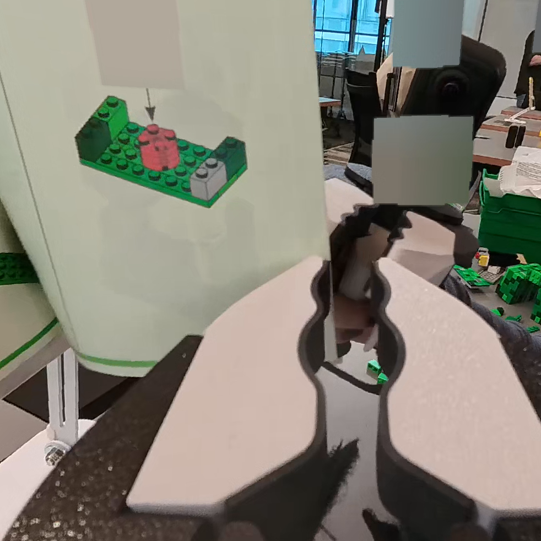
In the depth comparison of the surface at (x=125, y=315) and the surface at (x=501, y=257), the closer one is the surface at (x=125, y=315).
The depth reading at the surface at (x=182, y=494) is 6.6 cm.
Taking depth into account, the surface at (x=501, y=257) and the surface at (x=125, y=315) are 76.8 cm apart.
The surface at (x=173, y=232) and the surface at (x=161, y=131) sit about 3.1 cm from each other.
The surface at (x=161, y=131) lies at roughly 14.4 cm from the camera.
